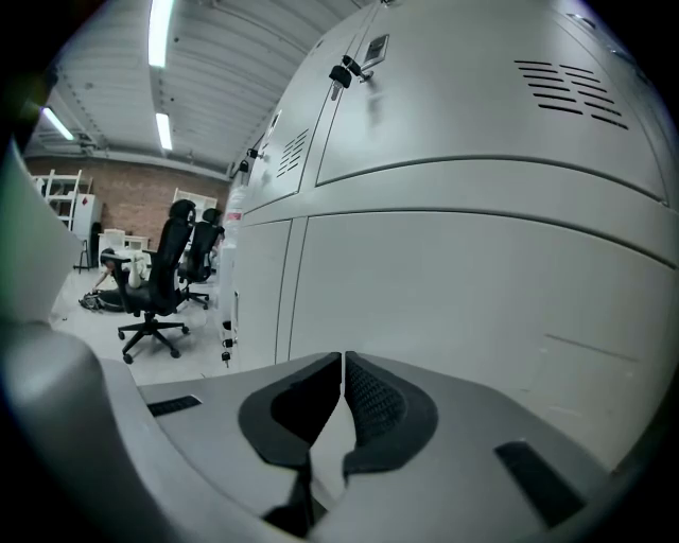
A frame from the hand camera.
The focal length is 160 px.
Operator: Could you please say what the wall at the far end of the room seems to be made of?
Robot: The far wall seems to be made of brick.
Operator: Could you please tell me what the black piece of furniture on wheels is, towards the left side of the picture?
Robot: A black office chair
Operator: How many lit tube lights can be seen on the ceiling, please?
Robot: There are three lit tube lights on the ceiling.
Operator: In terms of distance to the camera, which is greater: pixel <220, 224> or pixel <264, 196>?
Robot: Pixel <220, 224>.
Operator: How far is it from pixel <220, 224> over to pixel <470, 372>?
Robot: Roughly 2668 mm.
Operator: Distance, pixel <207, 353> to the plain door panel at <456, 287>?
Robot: Roughly 1656 mm.
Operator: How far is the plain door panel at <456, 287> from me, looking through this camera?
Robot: Roughly 72 mm.
